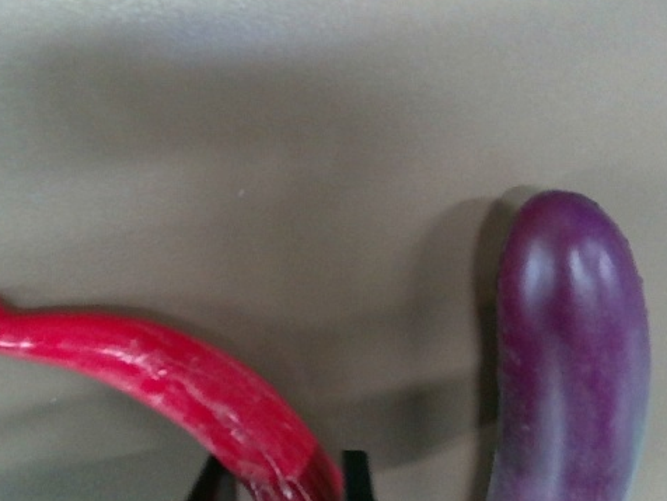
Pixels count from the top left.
The distance of the spot at (104,240) from the curved red chili pepper at pixel (150,362) is about 3 cm.
The distance of the spot at (464,98) from the spot at (559,341) is about 7 cm.
The distance of the spot at (118,264) from the spot at (450,162) is about 9 cm.
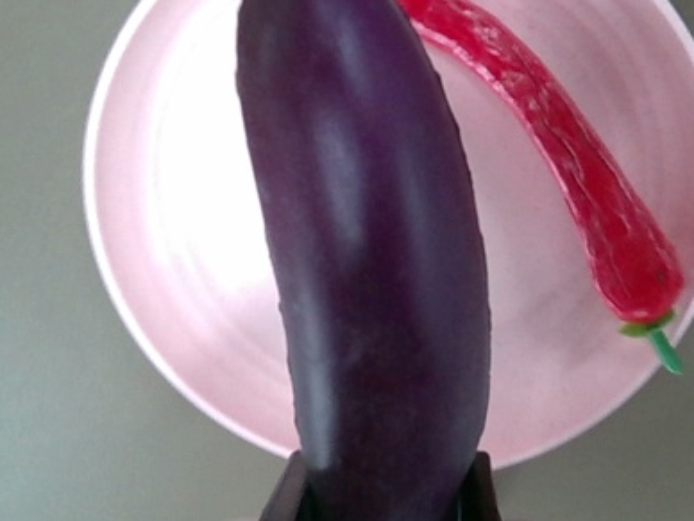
The distance of the spot at (58,179) from the chili at pixel (550,158) is about 17 cm.
The distance of the eggplant at pixel (363,276) from the pink plate at pixel (176,330) is about 13 cm.
The distance of the spot at (50,409) from the spot at (152,455) is about 4 cm.
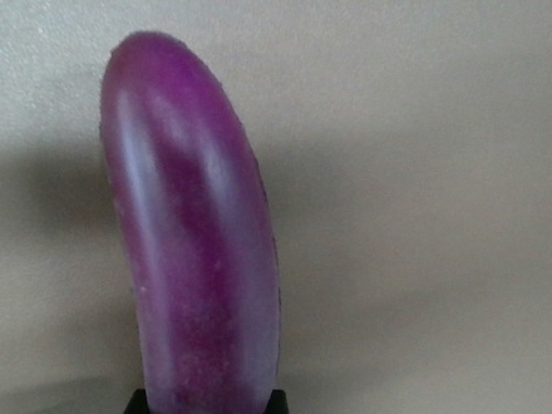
The distance of the spot at (497,172) from the spot at (191,265) is about 13 cm.
The distance of the spot at (461,121) from the eggplant at pixel (198,269) is about 12 cm.
The distance of the spot at (84,3) from the spot at (42,318) is about 9 cm.
